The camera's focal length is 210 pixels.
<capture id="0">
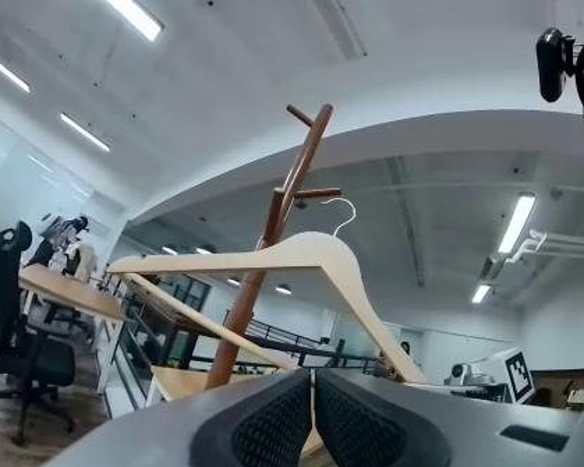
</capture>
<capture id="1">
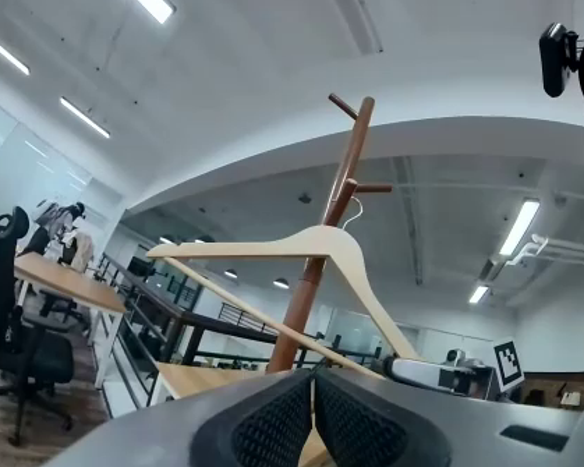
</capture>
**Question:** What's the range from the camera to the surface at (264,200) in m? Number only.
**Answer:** 4.3

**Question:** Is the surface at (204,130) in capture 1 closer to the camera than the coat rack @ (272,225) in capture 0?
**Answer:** no

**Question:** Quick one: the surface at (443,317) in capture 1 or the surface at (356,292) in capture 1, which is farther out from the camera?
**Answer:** surface at (443,317) in capture 1

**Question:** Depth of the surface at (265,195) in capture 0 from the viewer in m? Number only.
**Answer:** 3.7

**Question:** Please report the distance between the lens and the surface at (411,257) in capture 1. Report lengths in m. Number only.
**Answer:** 4.1

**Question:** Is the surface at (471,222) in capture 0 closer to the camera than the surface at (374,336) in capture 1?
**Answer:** yes

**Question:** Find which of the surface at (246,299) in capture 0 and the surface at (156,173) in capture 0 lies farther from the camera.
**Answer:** surface at (156,173) in capture 0

